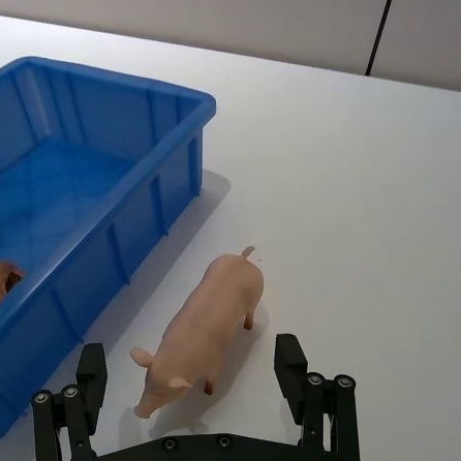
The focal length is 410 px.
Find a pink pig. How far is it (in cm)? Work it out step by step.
Position in the image: (202, 326)
Opposite edges: (135, 412), (262, 273)
Span in the image = √((262 − 135)² + (412 − 273)²) = 188 px
Actual span ≈ 8.9 cm
Distance = focal length × actual span / span in the image = 410 × 8.9 / 188 = 19.4 cm
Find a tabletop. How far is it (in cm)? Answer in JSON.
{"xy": [388, 208], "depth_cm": 29.5}
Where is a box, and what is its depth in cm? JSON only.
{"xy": [106, 77], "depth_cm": 30.0}
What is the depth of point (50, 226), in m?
0.297
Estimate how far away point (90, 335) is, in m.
0.236
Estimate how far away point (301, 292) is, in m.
0.251
